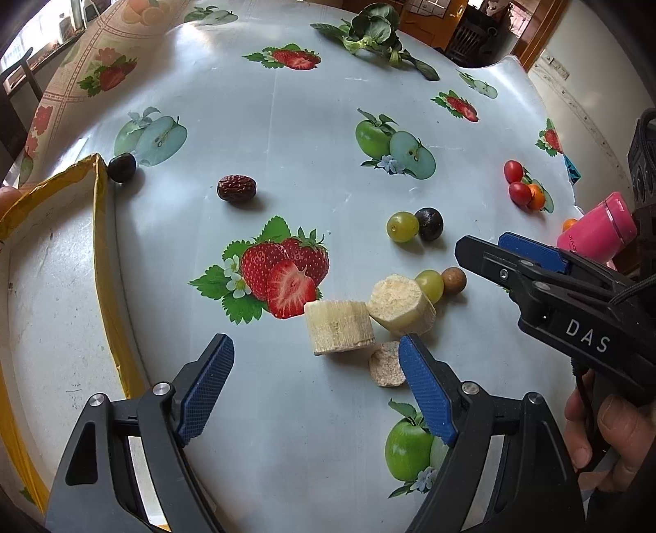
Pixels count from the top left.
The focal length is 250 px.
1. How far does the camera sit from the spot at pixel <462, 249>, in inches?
4.9 inches
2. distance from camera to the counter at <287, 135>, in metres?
0.207 metres
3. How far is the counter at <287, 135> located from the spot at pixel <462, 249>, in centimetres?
17.5 centimetres
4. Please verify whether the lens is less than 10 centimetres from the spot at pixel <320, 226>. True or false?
False
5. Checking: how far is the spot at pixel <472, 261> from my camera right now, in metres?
0.118 metres
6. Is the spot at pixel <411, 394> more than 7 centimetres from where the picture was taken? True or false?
True
